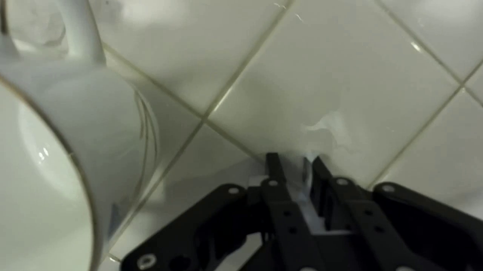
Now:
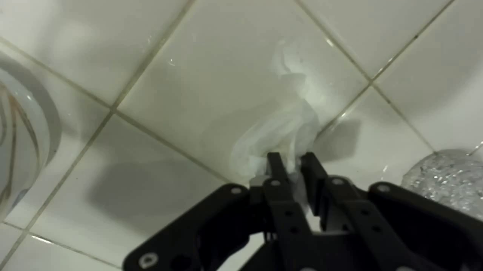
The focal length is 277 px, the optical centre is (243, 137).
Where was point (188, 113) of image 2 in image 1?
[274, 122]
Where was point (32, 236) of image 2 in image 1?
[109, 258]
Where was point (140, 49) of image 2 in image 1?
[234, 60]
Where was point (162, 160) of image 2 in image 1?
[246, 173]
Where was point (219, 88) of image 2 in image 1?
[305, 95]
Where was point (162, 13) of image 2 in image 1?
[255, 26]
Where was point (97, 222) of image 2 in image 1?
hidden
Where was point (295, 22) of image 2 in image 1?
[379, 26]
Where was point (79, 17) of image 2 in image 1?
[184, 33]
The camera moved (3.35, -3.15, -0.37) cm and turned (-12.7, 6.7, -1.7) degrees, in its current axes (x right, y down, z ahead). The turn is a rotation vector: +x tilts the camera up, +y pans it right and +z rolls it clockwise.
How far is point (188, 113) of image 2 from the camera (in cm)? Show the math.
Same point in image 1: (274, 122)
Lens distortion: small
Corrected for the turn = (274, 122) rotated by (12.7, -6.7, 1.7) degrees = (243, 59)
Disparity in x = 243 − 188 = 55 px
Pixels from centre = 243 − 243 = 0 px
Depth = (focal length × move right − pixels from centre × move ahead) ÷ disparity = (277 × 3.35 − 0 × (-0.37)) ÷ 55 = (927.95 − 0) ÷ 55 = 927.95 ÷ 55 = 16.9 cm
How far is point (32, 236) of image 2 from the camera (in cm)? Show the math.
Same point in image 1: (109, 258)
Lens distortion: small
Corrected for the turn = (109, 258) rotated by (12.7, -6.7, 1.7) degrees = (75, 191)
Disparity in y = 191 − 236 = -45 px
Pixels from centre = 191 − 137 = 54 px
Depth = (focal length × move down − pixels from centre × move ahead) ÷ disparity = (277 × (-3.15) − 54 × (-0.37)) ÷ (-45) = (-872.55 − (-19.98)) ÷ (-45) = -852.57 ÷ (-45) = 18.9 cm
